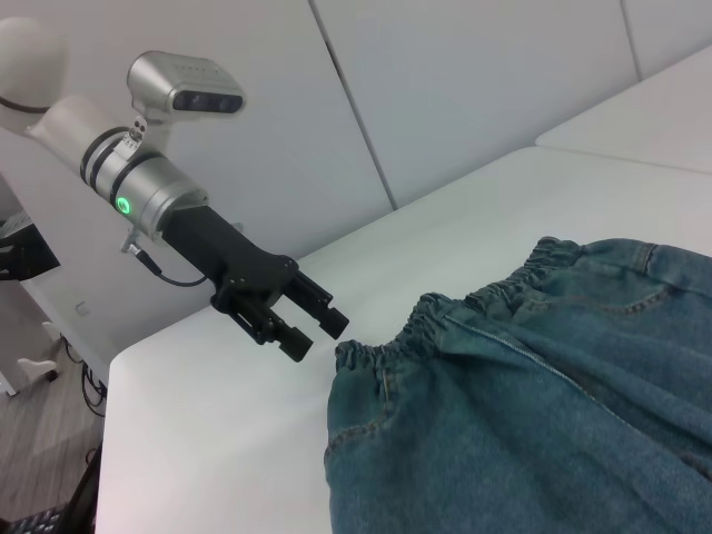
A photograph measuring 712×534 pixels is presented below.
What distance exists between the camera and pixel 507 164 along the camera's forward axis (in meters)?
0.864

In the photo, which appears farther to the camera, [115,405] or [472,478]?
[115,405]

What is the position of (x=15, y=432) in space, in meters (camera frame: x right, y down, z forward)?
(-1.233, 0.579, 2.407)

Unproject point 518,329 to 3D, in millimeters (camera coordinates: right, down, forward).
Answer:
(108, 42, 467)

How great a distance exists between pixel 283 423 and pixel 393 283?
0.207 m

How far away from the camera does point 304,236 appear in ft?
2.824

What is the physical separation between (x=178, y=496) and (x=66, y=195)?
0.417 metres

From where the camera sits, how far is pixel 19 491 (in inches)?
78.78

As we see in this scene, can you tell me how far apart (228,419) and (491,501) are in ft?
0.893

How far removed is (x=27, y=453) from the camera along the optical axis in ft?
7.269

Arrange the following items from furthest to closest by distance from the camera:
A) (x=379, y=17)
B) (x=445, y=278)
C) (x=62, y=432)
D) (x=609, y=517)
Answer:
(x=62, y=432) → (x=379, y=17) → (x=445, y=278) → (x=609, y=517)

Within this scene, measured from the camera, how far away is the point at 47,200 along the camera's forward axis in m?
0.759

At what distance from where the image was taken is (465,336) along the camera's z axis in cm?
47.3

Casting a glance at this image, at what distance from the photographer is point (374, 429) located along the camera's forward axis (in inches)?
16.54

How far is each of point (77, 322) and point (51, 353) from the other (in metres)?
1.602

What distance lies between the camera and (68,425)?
7.452 feet

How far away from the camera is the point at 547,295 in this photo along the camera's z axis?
0.507 m

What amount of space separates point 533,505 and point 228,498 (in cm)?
21.9

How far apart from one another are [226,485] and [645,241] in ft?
1.222

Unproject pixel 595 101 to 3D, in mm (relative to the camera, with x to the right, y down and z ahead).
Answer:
(313, -225, 917)

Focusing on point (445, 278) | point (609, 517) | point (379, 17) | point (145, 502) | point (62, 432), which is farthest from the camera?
point (62, 432)

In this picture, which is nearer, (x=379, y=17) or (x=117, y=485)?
(x=117, y=485)

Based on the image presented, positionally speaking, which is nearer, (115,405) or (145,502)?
(145,502)
